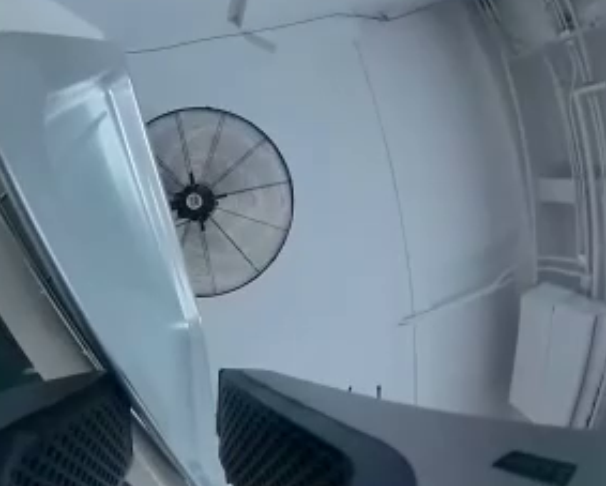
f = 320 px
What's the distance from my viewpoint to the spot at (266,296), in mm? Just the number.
1802
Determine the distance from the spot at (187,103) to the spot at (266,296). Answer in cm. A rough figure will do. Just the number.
112
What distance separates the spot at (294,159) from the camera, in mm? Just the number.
1718
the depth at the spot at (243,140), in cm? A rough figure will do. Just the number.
126
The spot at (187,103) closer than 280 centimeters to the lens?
Yes
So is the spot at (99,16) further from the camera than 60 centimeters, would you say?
Yes
